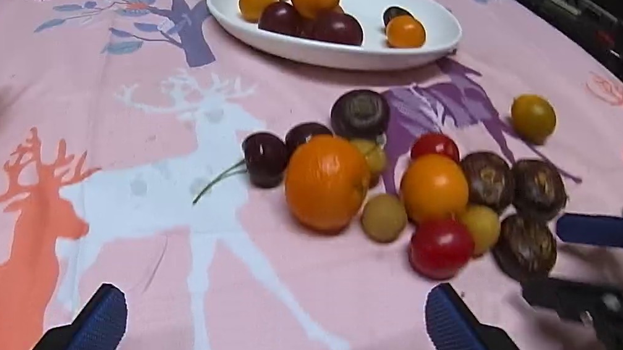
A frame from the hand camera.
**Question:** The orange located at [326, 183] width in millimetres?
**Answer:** 40 millimeters wide.

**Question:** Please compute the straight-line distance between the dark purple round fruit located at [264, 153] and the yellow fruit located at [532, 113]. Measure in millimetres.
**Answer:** Close to 215 millimeters.

